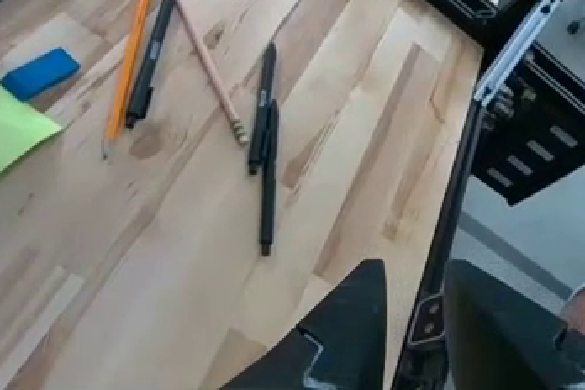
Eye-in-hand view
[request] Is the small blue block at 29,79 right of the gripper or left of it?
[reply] left
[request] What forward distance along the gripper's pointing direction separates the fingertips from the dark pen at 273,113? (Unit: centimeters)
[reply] 36.6 centimeters
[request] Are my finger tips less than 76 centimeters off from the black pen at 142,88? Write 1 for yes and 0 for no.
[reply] 1
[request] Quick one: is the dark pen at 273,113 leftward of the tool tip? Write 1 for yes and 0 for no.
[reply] 1
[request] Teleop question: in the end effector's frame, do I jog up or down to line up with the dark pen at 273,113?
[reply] down
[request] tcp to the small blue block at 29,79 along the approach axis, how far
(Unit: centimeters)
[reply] 27.3 centimeters
